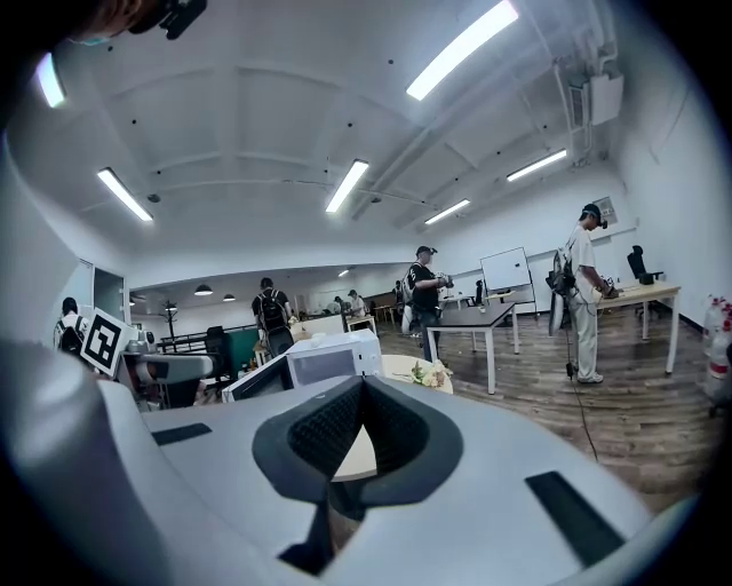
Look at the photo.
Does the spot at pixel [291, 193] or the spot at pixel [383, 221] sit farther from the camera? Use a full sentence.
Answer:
In terms of distance to the camera, between the spot at pixel [291, 193] and the spot at pixel [383, 221] the larger belongs to the spot at pixel [383, 221].
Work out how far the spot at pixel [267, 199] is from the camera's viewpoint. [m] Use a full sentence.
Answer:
The spot at pixel [267, 199] lies at roughly 3.34 m from the camera.
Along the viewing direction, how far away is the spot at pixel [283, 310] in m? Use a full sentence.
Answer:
The camera sees the spot at pixel [283, 310] at a depth of 2.12 m.
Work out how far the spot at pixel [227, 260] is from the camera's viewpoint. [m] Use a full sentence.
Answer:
The distance from the camera to the spot at pixel [227, 260] comes out to 2.97 m.
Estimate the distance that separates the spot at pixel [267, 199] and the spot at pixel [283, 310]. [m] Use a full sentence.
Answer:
The vector from the spot at pixel [267, 199] to the spot at pixel [283, 310] has a length of 2.85 m.
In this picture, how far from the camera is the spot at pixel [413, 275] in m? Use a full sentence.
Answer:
The camera is separated from the spot at pixel [413, 275] by 2.28 m.
